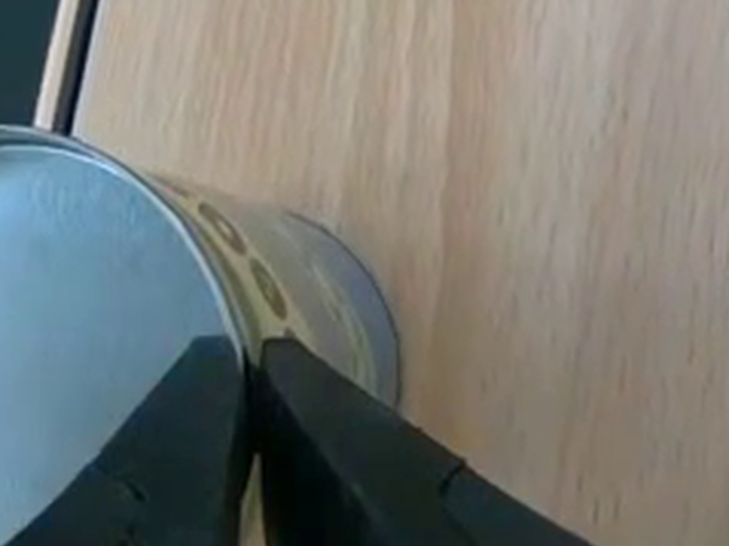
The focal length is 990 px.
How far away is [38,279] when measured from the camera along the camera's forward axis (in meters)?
0.119

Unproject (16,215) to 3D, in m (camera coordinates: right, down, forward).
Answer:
(-0.044, -0.007, 0.120)

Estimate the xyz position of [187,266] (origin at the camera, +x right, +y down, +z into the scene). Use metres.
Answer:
(-0.021, -0.001, 0.115)

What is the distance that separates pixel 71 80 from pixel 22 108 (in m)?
1.162

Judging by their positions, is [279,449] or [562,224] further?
[562,224]

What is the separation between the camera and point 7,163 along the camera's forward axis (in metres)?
0.120

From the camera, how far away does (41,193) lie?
0.119 metres

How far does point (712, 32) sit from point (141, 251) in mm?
124

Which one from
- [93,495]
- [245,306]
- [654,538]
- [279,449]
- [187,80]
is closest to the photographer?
[93,495]

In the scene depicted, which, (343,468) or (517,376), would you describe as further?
(517,376)

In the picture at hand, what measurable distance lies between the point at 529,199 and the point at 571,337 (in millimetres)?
27

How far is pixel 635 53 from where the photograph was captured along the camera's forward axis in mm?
195

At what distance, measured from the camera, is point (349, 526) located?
7.2cm

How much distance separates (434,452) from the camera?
3.15 inches

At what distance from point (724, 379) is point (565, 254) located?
0.034 m

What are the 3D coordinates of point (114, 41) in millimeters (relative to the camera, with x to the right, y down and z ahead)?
(-58, -54, 223)

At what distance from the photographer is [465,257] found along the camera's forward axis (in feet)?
0.658

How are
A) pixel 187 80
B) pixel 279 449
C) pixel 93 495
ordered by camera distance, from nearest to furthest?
1. pixel 93 495
2. pixel 279 449
3. pixel 187 80

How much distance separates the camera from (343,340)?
145 millimetres

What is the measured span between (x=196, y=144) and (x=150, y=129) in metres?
0.012

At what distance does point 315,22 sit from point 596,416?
96mm

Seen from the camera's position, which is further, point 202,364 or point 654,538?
point 654,538

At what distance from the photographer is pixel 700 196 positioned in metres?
0.191
